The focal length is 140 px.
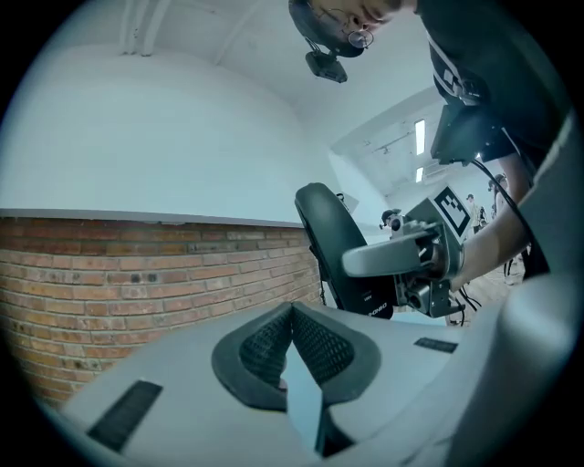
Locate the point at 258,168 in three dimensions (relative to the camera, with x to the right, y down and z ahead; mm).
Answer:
(-184, -365, 726)

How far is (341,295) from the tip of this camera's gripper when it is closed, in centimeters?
3.9

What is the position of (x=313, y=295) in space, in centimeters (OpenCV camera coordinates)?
(16.1, 45.7, 95.5)

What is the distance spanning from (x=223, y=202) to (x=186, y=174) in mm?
192

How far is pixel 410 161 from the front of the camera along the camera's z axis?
2659 millimetres

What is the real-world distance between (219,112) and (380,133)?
2517 mm

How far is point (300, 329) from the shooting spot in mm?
91

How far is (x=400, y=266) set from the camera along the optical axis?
100 millimetres

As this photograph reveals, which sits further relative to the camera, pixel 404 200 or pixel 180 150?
pixel 404 200

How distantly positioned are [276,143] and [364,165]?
2699 mm

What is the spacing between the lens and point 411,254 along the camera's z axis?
0.100 meters

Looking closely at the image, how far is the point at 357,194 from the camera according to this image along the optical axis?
1.172 m

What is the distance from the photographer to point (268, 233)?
0.832m

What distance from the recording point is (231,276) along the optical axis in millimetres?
617

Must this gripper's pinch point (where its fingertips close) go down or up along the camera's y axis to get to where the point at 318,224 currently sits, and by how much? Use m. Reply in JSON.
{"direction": "up", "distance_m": 0.062}

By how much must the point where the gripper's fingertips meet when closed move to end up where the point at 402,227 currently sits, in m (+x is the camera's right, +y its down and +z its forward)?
(0.137, -0.060, 0.041)

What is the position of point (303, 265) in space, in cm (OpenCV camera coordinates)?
(8.5, 23.6, 96.3)

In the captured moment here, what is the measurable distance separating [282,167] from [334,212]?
839 millimetres

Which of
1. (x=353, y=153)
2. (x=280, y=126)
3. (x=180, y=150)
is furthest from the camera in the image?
(x=353, y=153)

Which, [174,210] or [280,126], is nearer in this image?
[174,210]

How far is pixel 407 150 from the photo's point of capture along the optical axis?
2.246 m

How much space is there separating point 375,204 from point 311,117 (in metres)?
2.279

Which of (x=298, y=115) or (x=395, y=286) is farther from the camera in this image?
(x=298, y=115)

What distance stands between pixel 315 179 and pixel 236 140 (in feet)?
2.172

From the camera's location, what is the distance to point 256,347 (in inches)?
2.57

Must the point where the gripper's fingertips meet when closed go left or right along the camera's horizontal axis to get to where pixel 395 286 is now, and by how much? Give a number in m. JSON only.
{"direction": "right", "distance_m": 0.128}

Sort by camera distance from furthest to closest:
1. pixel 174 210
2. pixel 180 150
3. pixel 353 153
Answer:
1. pixel 353 153
2. pixel 180 150
3. pixel 174 210
